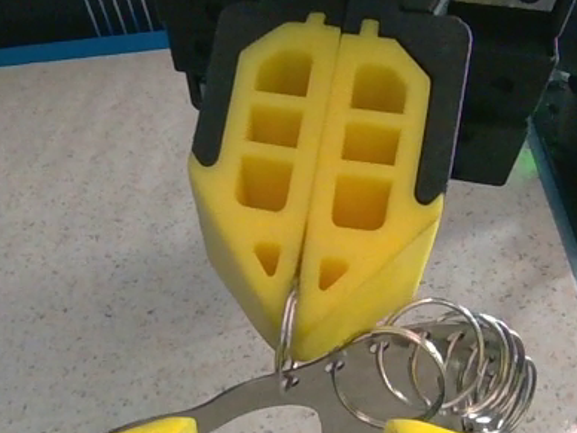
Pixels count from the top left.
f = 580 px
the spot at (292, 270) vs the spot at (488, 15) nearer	the spot at (292, 270)
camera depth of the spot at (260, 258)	109mm
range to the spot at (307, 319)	103mm
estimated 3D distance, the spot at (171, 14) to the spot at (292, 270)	81mm
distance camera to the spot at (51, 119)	622mm
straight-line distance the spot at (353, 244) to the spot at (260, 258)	17mm
